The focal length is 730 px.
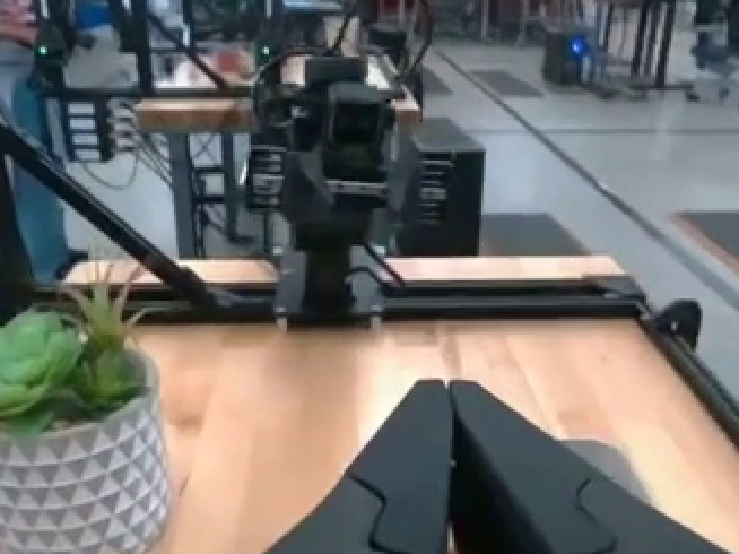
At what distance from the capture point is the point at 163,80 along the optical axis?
2.19 m

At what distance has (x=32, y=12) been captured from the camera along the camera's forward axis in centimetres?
204.5

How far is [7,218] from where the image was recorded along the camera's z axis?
2.628 ft

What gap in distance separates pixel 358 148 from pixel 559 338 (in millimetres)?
329

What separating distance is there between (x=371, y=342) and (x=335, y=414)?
14.5cm

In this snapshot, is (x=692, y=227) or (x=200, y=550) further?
(x=692, y=227)

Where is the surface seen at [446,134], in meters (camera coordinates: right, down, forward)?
(0.307, -0.565, 2.950)

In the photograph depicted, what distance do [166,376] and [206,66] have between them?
5.275 feet

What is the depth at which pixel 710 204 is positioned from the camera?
4.14 m

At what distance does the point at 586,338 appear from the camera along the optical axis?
2.717 ft

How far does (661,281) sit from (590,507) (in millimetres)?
3330

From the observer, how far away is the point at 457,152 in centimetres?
264.2

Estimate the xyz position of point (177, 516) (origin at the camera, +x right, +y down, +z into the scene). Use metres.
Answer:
(-0.148, 0.185, 0.560)

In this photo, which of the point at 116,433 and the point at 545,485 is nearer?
the point at 545,485

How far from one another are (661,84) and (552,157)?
1.88 m

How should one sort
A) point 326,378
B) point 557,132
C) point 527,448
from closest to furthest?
point 527,448
point 326,378
point 557,132

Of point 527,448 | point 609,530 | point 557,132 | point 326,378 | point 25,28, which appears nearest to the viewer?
point 609,530

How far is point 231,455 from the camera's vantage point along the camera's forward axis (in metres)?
0.63

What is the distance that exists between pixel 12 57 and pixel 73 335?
1850 millimetres

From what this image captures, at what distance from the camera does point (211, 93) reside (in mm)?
2091

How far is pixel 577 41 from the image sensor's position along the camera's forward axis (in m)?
5.92

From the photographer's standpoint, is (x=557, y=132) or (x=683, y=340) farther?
(x=557, y=132)

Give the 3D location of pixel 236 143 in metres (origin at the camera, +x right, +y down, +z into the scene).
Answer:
(-0.421, -0.421, 2.346)
